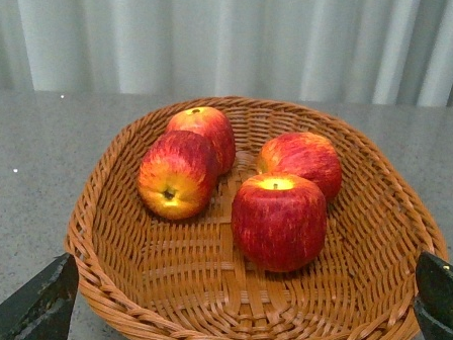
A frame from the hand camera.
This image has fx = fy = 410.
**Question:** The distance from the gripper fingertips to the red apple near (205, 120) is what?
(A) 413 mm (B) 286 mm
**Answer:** B

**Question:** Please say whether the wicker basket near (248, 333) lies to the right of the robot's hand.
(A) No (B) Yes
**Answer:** B

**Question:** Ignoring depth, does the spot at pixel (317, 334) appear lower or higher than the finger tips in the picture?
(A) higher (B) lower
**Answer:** B

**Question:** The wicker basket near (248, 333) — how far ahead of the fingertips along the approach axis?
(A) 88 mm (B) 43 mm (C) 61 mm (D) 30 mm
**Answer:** A

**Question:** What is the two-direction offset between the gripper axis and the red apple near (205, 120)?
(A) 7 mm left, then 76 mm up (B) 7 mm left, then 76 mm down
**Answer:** B

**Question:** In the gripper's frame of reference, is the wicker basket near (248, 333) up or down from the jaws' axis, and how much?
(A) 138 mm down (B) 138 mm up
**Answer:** A

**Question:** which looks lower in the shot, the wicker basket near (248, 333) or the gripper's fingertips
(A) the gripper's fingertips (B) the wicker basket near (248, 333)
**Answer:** B

